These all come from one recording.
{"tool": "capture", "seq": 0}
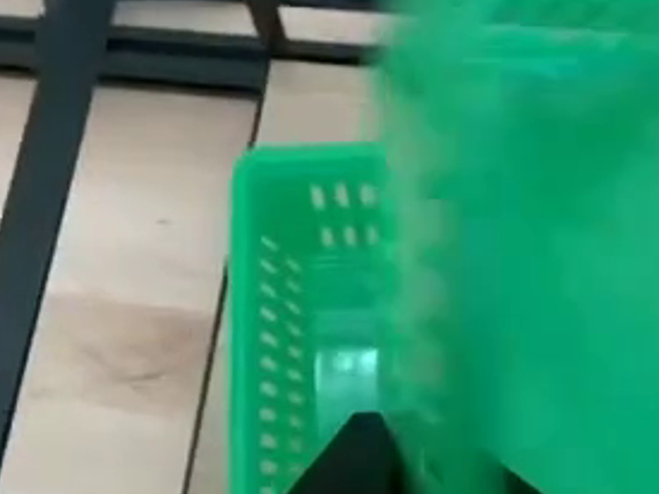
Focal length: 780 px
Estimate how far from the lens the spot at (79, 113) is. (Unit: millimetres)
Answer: 139 mm
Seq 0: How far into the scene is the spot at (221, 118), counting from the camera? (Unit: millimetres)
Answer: 338 mm
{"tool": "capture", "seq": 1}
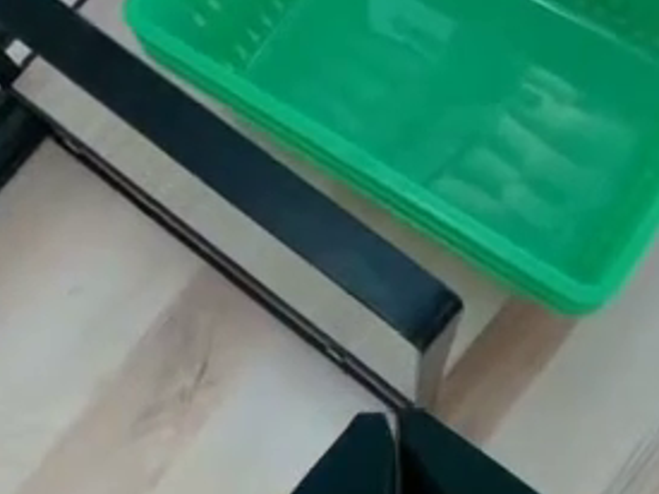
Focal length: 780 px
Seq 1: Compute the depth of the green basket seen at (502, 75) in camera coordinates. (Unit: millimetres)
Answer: 278 mm
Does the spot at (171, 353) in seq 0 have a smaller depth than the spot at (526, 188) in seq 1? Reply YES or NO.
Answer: NO
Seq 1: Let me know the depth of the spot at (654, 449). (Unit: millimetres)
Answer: 282 mm
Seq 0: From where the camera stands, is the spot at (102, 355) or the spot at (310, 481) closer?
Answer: the spot at (310, 481)
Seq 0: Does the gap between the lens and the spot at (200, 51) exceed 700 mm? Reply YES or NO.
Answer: NO
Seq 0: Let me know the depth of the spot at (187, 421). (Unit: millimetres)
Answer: 302 mm
